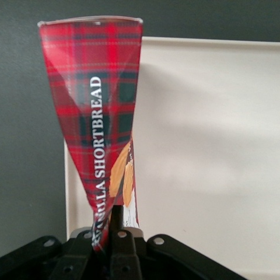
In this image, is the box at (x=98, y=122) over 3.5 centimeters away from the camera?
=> yes
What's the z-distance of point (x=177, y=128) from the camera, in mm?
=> approximately 245 millimeters
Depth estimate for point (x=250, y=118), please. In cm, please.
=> approximately 24.9 centimeters
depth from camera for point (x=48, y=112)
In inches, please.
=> approximately 9.2 inches
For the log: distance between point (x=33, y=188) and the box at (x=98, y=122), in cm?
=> approximately 20.4 centimeters
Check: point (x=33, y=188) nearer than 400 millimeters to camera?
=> yes
